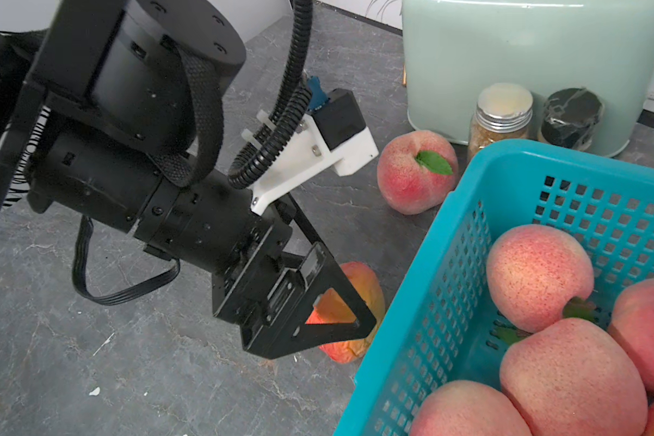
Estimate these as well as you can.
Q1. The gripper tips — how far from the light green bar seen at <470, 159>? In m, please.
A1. No light green bar in this image

Q2. What direction, left or right, puts the gripper in line with the blue basket seen at <440, 286>?
A2. Right

